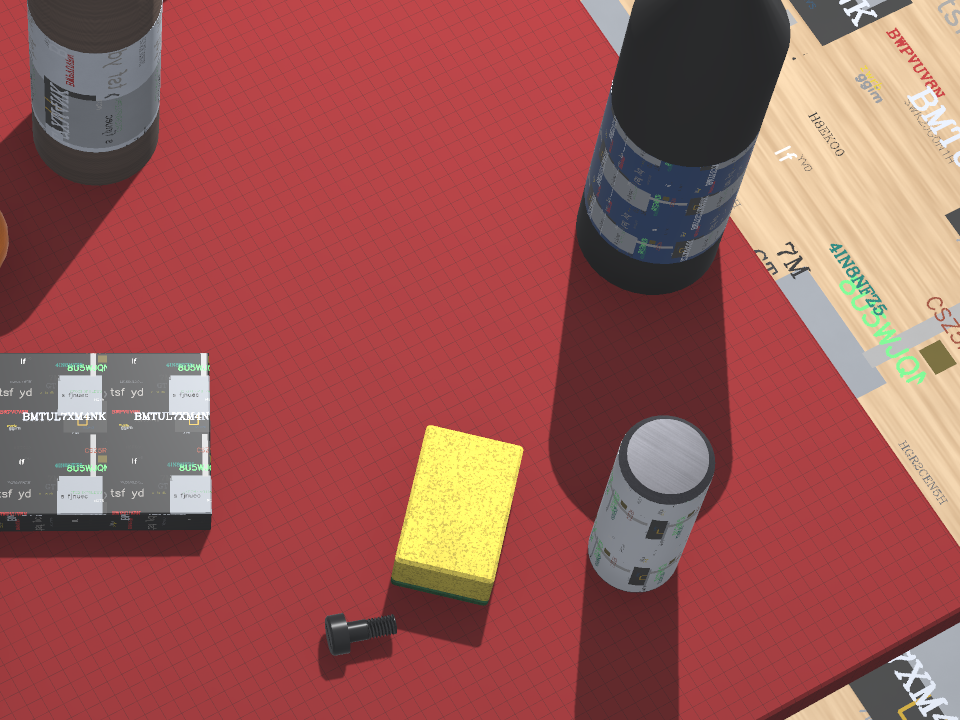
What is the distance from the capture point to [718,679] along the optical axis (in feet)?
6.023

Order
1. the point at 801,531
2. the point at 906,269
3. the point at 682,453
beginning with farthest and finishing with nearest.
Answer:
the point at 906,269 > the point at 801,531 > the point at 682,453

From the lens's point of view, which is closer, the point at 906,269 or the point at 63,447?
the point at 63,447

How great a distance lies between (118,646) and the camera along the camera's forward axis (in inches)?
71.16

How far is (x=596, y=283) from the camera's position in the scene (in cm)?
194.2

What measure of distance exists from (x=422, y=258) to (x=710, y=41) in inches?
11.51

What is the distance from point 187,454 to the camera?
1838mm

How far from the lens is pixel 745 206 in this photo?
268.2 centimetres

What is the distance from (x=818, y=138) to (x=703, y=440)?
1.007m

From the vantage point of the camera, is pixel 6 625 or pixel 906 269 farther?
pixel 906 269

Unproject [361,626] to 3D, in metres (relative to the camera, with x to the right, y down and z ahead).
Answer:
(-0.067, 0.150, 1.809)

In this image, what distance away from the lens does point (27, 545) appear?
182.9cm

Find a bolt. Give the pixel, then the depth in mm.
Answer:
(355, 631), 1808 mm

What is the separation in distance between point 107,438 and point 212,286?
12.9 cm

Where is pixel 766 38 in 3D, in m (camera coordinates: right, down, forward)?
(0.154, -0.172, 1.729)

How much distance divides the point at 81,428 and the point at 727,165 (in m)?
0.396

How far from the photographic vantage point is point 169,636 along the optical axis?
5.949ft

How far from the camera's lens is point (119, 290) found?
190.7cm
